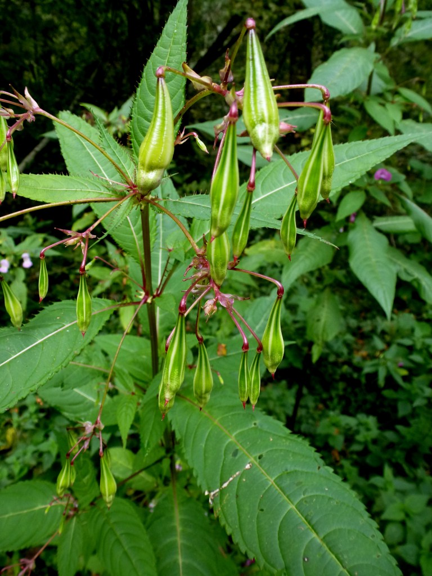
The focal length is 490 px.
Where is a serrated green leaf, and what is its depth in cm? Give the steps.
Pixel: (372, 262)
Edges: (357, 216), (389, 316)
Span in the image = √((389 − 357)² + (316 − 216)²) = 105 px
Physical span ≈ 6.1 cm
Distance = focal length × physical span / span in the image = 490 × 6.1 / 105 = 28.5 cm
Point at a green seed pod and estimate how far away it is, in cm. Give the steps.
Pixel: (259, 98)
Edges: (250, 18), (267, 160)
Span in the image = √((267 − 250)² + (160 − 18)²) = 143 px
Physical span ≈ 2.9 cm
Distance = focal length × physical span / span in the image = 490 × 2.9 / 143 = 9.9 cm
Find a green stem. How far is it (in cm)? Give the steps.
Pixel: (149, 288)
Edges: (144, 204), (154, 375)
Span in the image = √((154 − 144)² + (375 − 204)²) = 171 px
Physical span ≈ 5.9 cm
Distance = focal length × physical span / span in the image = 490 × 5.9 / 171 = 16.9 cm
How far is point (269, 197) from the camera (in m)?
0.17
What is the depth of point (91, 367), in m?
0.20
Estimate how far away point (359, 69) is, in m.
0.26
